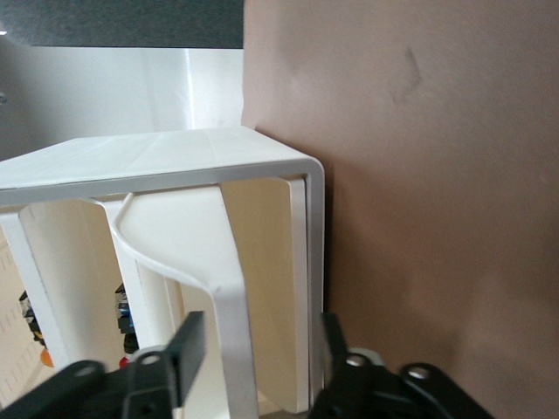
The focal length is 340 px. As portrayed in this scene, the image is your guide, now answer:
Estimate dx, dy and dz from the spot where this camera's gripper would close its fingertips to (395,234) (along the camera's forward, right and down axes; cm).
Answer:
(2.1, 7.2, -5.1)

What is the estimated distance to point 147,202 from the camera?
0.729 feet

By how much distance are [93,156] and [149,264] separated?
23.4 centimetres

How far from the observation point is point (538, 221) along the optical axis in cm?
10.5

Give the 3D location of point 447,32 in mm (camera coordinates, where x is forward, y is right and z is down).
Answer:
(135, 66, -73)

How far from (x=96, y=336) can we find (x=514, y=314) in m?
0.314

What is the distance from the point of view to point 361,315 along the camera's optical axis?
0.781ft

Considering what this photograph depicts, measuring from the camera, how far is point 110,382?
0.109 m

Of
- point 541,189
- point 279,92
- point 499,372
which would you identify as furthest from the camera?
point 279,92

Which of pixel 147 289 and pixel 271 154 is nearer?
pixel 147 289

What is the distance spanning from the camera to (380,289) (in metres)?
0.208

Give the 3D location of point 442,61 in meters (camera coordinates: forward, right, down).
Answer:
(0.139, 0.066, -0.063)

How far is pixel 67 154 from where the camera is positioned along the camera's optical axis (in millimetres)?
348

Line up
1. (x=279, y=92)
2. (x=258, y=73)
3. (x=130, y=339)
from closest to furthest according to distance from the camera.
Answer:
(x=130, y=339) < (x=279, y=92) < (x=258, y=73)

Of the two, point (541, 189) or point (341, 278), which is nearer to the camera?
point (541, 189)

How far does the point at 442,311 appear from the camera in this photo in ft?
0.502

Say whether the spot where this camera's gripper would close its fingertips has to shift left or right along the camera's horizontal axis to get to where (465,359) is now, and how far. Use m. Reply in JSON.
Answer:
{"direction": "right", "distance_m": 0.087}

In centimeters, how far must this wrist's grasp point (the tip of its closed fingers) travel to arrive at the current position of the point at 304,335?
16.2

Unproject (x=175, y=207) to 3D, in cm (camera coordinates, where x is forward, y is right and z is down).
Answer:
(21.0, -6.6, -0.4)

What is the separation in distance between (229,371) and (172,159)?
197 mm

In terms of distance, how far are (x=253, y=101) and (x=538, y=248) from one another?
1.703 ft

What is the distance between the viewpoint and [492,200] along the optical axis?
0.121 meters

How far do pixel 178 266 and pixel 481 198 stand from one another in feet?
0.397

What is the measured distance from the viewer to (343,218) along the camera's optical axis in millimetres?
252

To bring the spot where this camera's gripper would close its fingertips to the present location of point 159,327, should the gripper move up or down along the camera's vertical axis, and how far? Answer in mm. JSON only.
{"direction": "down", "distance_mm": 31}

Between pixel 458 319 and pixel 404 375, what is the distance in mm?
52

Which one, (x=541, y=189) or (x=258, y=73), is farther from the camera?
(x=258, y=73)
